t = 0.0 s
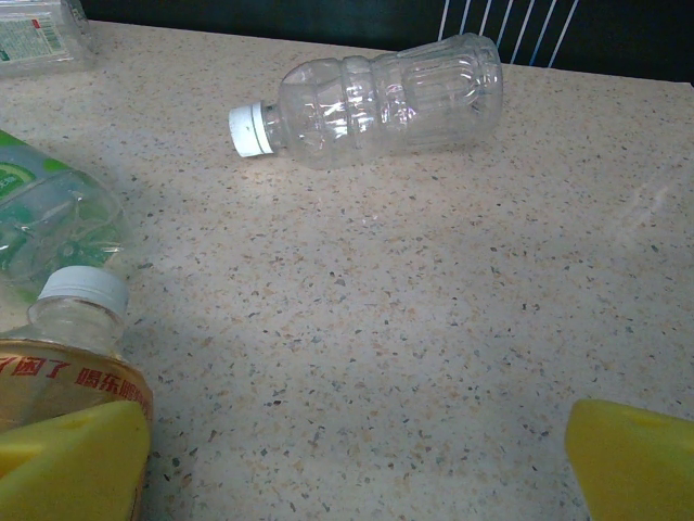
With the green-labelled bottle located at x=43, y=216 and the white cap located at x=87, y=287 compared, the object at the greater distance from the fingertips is the green-labelled bottle.
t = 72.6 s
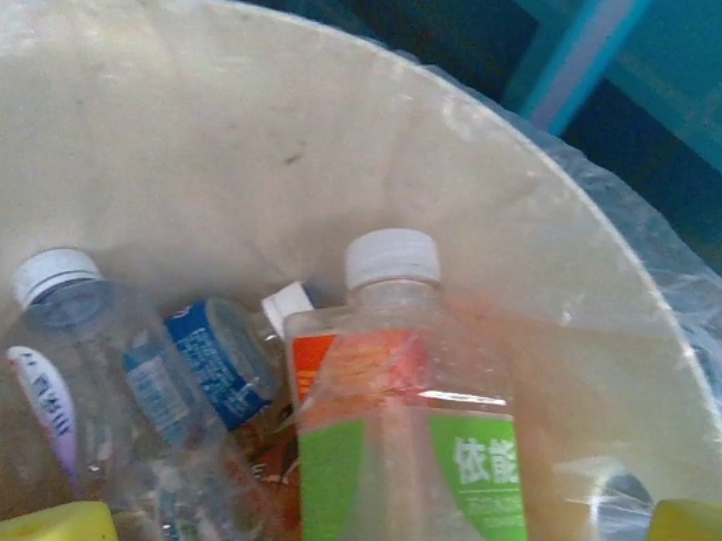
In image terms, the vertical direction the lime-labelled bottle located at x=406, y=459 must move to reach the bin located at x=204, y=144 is up.
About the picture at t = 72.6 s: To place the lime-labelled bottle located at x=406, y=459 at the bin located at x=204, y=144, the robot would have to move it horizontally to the left in the image.
